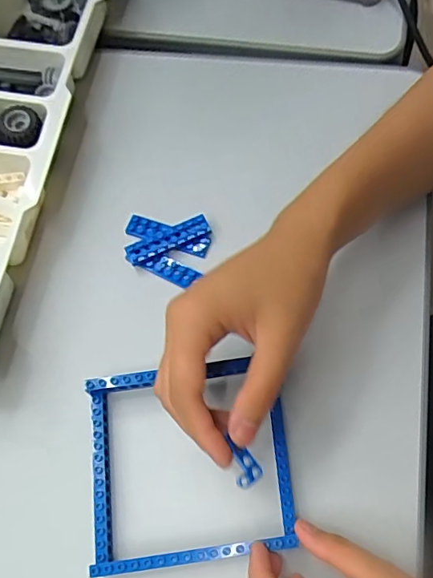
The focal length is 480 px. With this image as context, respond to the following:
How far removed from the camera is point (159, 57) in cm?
48.8

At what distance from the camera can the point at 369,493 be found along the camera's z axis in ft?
0.931

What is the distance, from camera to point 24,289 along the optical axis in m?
0.395

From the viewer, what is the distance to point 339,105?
1.561ft

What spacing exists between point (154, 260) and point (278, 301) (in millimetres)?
151

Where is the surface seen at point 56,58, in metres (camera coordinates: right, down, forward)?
(-0.114, -0.154, 0.459)

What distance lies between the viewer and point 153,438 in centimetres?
31.7

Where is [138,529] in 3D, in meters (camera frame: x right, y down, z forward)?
(-0.050, 0.155, 0.282)

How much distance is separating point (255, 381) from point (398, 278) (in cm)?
15.6

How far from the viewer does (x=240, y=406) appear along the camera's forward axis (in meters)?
0.250

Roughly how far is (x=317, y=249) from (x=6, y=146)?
255 mm

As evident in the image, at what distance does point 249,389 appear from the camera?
249mm

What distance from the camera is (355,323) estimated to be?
341 mm

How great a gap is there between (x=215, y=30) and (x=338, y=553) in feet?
1.492

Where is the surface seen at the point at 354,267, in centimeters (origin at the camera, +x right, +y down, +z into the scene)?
(9.8, -0.8, 34.3)

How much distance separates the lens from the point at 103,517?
0.943 feet

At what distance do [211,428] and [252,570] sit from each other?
0.082m
